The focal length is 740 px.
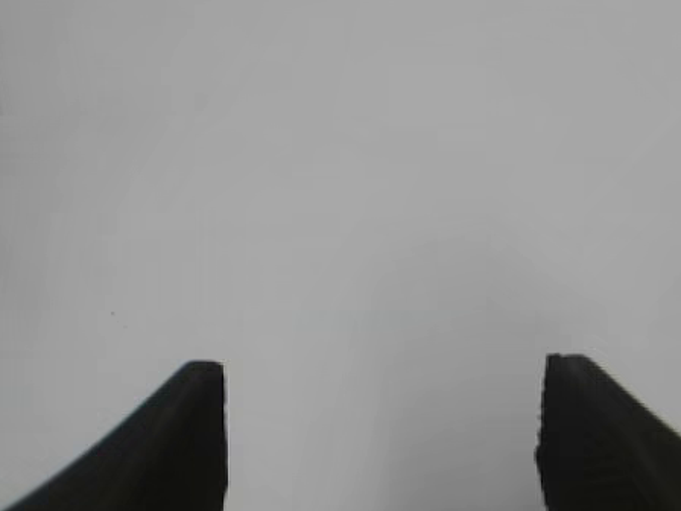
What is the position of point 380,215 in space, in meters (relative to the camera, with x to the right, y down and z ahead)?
(0.024, -0.024, 0.438)

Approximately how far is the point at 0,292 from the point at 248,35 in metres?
0.245

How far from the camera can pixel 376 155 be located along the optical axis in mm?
467

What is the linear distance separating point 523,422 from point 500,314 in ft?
0.201

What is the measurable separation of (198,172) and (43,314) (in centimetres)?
12.2

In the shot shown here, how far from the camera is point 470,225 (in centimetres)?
42.8

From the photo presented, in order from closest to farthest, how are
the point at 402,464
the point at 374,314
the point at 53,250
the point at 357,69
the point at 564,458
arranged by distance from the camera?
the point at 564,458 < the point at 402,464 < the point at 374,314 < the point at 53,250 < the point at 357,69

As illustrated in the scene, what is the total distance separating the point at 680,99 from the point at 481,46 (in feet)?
0.453

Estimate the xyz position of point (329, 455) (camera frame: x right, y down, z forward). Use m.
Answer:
(-0.005, 0.095, 0.356)

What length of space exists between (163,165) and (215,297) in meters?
0.109

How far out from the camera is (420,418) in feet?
1.187

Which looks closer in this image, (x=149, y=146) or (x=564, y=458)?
(x=564, y=458)

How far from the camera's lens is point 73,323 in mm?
413

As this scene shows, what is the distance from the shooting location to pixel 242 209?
450 mm

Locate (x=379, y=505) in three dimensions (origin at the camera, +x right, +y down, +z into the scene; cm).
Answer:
(1.8, 11.4, 33.9)

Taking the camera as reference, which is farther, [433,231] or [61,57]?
[61,57]

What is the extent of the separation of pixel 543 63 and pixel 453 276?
189 millimetres

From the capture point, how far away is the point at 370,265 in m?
0.417

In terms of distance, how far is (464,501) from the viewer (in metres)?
0.337

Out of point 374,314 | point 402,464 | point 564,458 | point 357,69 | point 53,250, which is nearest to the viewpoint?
point 564,458

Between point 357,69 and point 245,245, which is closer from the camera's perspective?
point 245,245

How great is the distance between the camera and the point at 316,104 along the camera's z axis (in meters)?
0.497

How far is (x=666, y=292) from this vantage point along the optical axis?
390 millimetres
